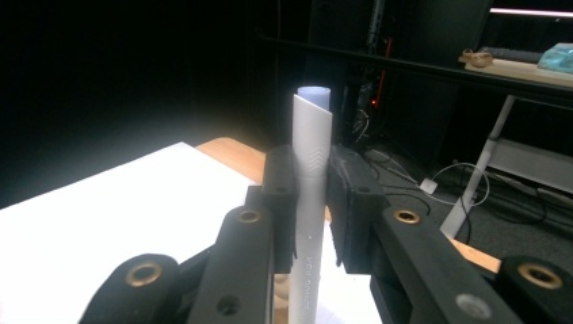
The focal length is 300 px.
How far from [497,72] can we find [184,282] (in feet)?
3.664

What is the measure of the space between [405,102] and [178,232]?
165.1cm

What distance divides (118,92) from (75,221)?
0.690 m

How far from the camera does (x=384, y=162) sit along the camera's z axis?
1.899 metres

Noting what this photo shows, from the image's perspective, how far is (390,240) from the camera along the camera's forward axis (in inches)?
2.54

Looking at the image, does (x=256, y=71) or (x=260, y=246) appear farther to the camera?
(x=256, y=71)

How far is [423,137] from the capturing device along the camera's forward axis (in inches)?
63.52

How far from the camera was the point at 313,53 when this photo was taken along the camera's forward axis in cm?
109.8

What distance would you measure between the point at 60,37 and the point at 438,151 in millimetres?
1592

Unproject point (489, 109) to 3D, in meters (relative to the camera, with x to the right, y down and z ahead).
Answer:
(0.939, -0.244, 1.350)

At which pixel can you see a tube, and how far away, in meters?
[310, 176], 0.099 meters

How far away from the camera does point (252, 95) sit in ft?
4.169

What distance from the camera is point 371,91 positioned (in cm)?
184.1

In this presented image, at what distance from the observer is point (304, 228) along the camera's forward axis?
11.1 centimetres

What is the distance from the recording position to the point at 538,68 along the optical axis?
0.915 metres

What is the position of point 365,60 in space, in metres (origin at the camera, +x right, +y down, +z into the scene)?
(0.265, -0.342, 0.989)

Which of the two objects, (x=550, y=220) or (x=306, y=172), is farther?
(x=550, y=220)
